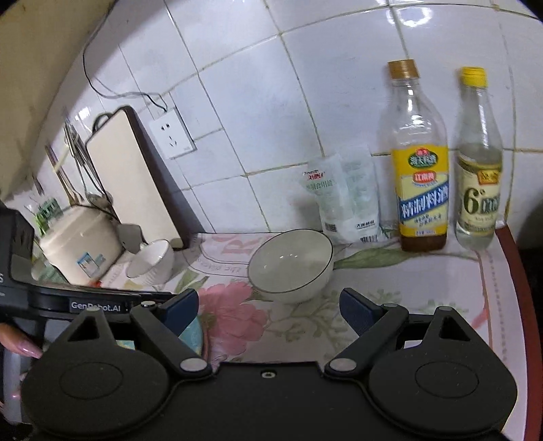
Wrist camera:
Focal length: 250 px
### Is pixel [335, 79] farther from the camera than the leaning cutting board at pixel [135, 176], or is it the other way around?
leaning cutting board at pixel [135, 176]

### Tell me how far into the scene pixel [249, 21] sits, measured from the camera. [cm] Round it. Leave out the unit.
25

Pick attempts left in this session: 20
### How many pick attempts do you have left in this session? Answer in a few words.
20 pick attempts

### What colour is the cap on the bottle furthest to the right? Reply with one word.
Yellow

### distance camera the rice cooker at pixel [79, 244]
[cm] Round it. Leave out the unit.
58

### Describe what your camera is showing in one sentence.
A gripper with black fingers reaches over a counter with a flowery covering, where a white cylindrical object, a clear plastic bag and two bottles stand in front of a tiled wall.

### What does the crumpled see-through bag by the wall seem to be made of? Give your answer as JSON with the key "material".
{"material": "plastic"}

